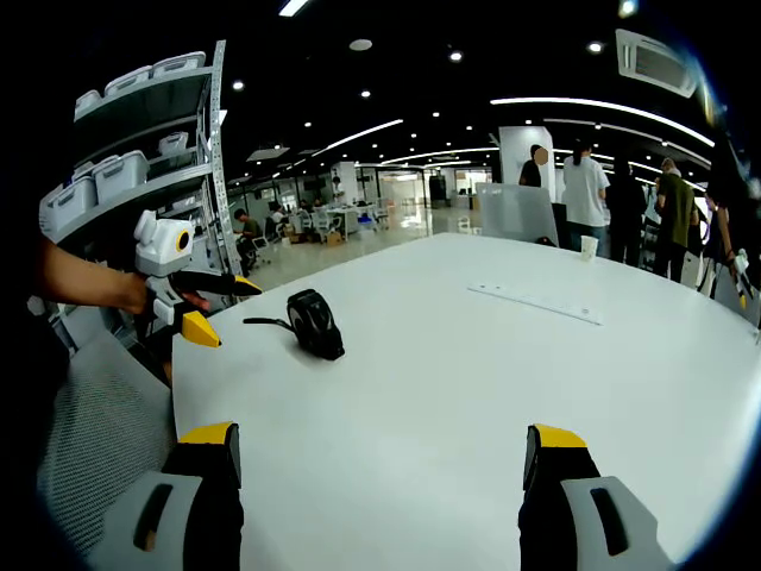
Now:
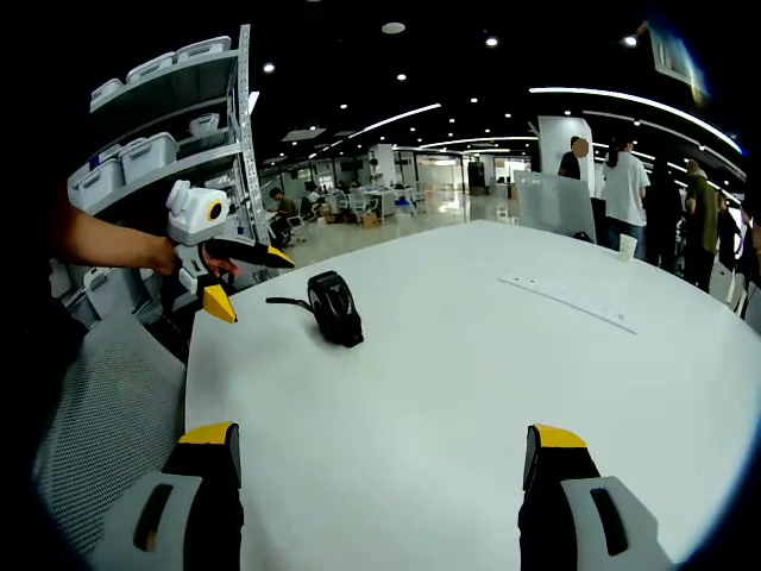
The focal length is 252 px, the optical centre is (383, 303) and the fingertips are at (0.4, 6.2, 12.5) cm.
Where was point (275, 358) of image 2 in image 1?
[260, 376]
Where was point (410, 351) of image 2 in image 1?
[390, 360]
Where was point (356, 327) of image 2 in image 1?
[337, 341]
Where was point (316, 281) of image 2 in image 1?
[297, 299]
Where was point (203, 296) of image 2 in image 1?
[183, 323]
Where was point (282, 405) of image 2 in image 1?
[274, 419]
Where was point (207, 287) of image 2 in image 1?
[185, 313]
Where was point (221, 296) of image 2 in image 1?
[201, 321]
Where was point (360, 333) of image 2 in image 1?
[341, 347]
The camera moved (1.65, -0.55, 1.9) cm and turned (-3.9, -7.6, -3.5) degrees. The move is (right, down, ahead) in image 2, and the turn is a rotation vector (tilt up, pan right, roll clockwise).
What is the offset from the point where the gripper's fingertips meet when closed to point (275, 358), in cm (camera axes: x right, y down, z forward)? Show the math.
Same point in image 1: (260, 376)
Lens distortion: too large to triangulate
Depth ≈ 32.2 cm
Right of the camera ≈ -15.1 cm
Down from the camera ≈ 7.7 cm
Offset = (right, down, depth) - fingertips = (-15.1, 7.7, 32.2) - (0.4, 6.2, 12.5) = (-15.5, 1.5, 19.7) cm
Between the fingers? no
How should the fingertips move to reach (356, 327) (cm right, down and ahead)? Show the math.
Same point in image 1: (337, 341)
Lens distortion: small
Without the rotation = (337, 341) rotated by (3.9, 7.6, 3.5) degrees = (369, 321)
Parallax in x = 369 - 356 = 13 px
Pixels from centre = 369 - 383 = -14 px
Depth = (focal length * move right - pixels from centre * move ahead) / parallax = (252 * 1.65 - (-14) * 1.9) / 13 = (415.8 - (-26.6)) / 13 = 442.4 / 13 = 34.0 cm
Right of the camera ≈ -3.8 cm
Down from the camera ≈ 3.3 cm
Offset = (right, down, depth) - fingertips = (-3.8, 3.3, 34.0) - (0.4, 6.2, 12.5) = (-4.2, -2.9, 21.5) cm
Between the fingers? no
